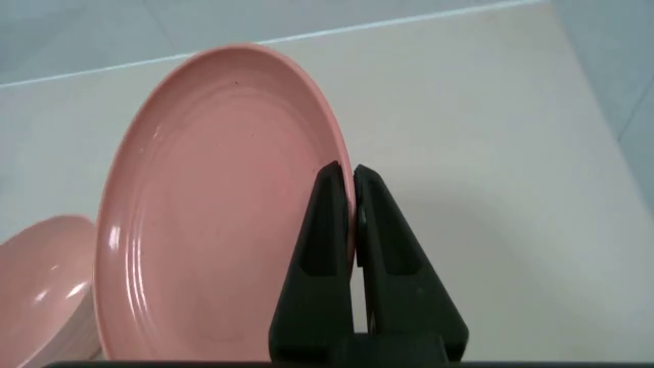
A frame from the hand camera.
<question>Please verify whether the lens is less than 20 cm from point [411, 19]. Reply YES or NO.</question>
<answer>NO.</answer>
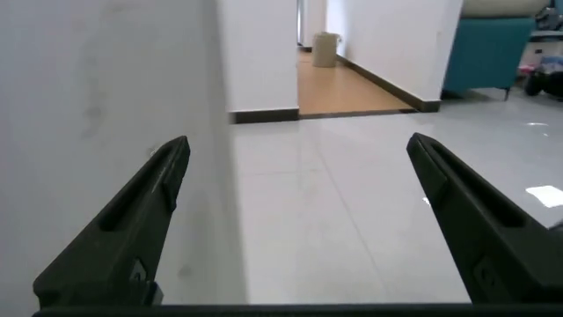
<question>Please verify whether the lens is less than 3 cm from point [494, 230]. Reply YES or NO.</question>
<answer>NO.</answer>
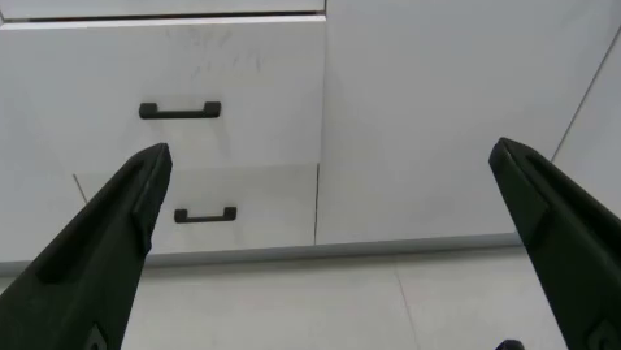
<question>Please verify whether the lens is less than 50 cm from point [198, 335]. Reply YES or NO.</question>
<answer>NO.</answer>
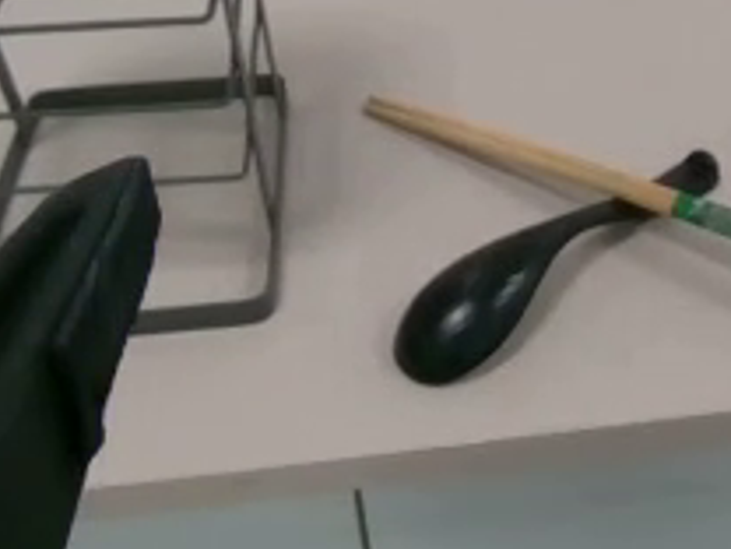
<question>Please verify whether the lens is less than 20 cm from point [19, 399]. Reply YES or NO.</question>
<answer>YES.</answer>
